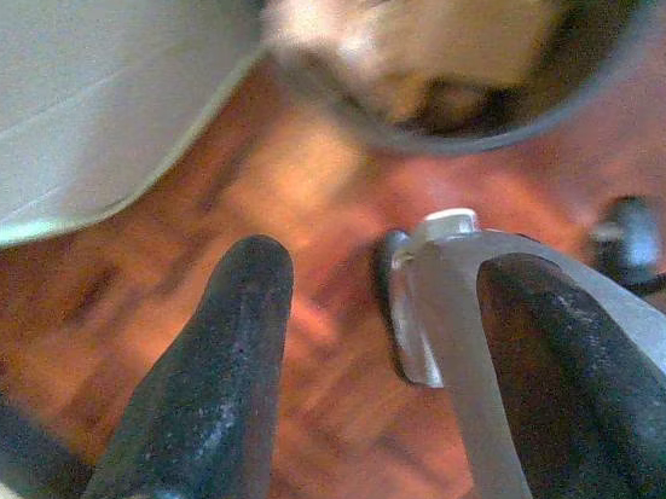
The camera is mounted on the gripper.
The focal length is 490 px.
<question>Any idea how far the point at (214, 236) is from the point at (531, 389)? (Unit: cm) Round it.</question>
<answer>64 cm</answer>
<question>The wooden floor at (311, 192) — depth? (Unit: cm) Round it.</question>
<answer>65 cm</answer>
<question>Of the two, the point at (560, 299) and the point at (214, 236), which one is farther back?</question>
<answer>the point at (214, 236)</answer>
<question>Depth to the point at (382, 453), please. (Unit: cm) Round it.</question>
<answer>69 cm</answer>
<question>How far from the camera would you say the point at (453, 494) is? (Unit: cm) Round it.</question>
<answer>69 cm</answer>
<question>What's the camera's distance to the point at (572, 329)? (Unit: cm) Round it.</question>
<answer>7 cm</answer>
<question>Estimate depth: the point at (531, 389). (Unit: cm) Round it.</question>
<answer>8 cm</answer>
